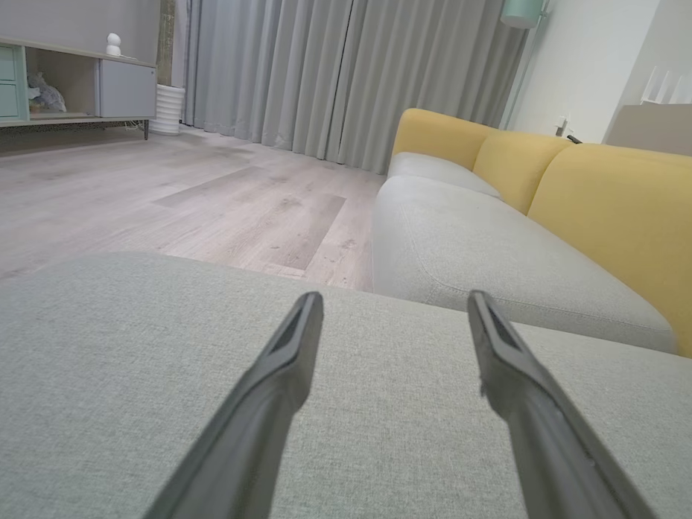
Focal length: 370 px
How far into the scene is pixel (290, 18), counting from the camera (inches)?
128.9 inches
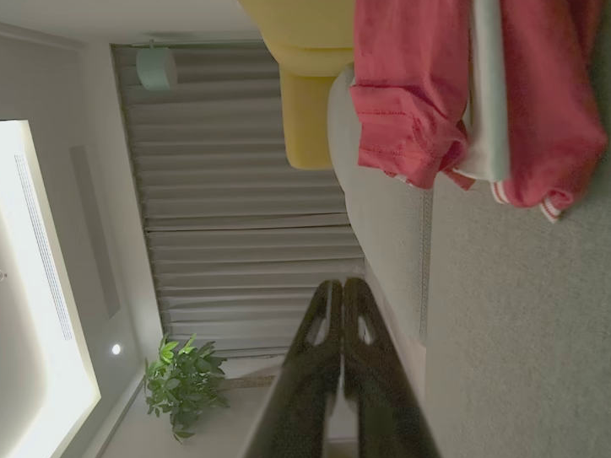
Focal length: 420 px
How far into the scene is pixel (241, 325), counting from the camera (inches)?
164.1 inches
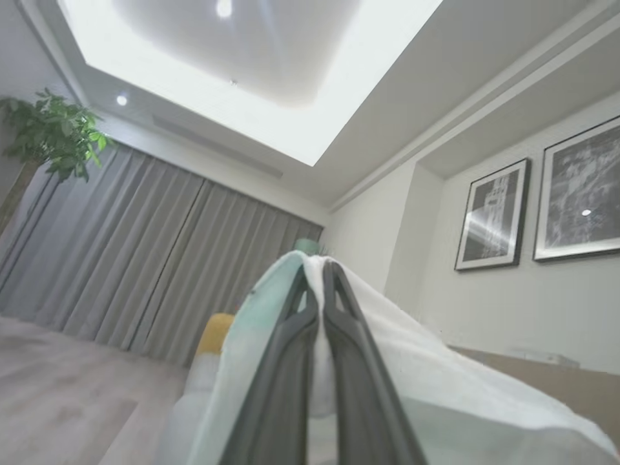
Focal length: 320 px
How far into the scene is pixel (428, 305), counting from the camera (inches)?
77.9 inches
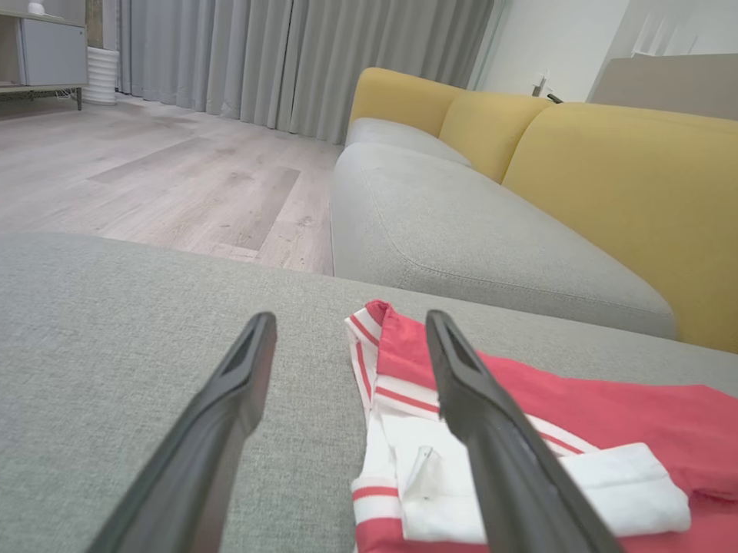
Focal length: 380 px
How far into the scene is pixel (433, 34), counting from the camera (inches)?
124.5 inches
